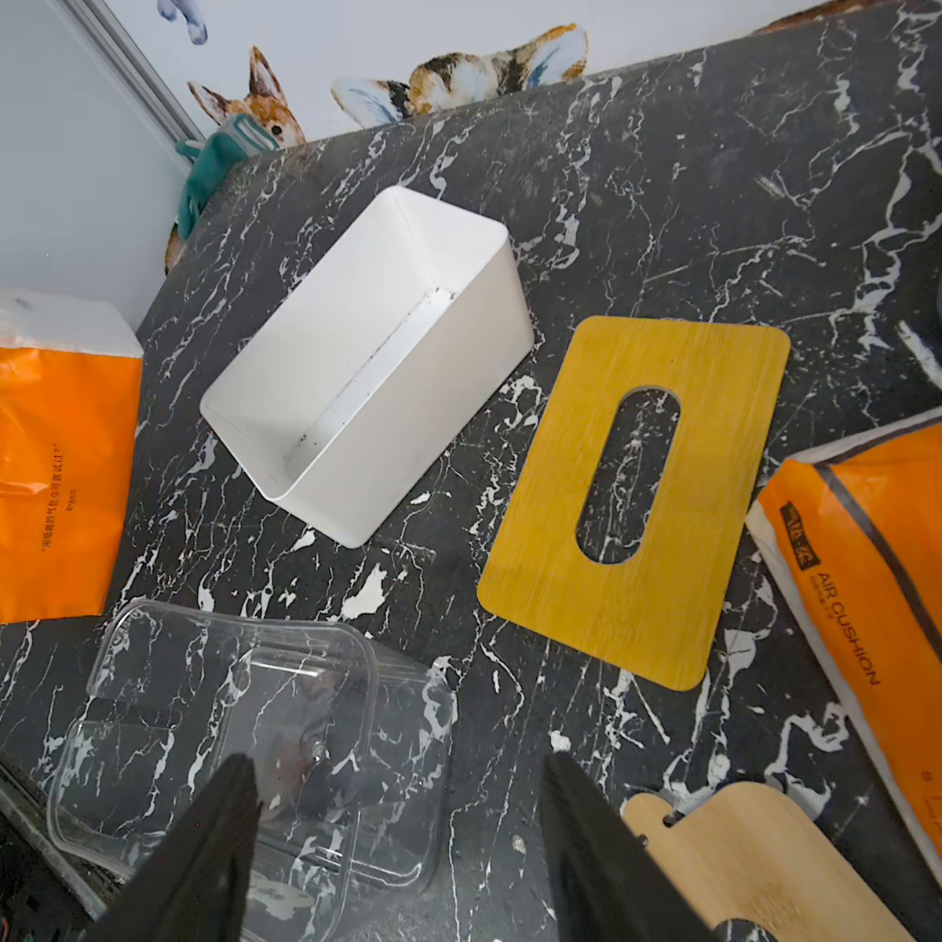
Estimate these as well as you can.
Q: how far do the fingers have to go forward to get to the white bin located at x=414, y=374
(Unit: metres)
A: 0.256 metres
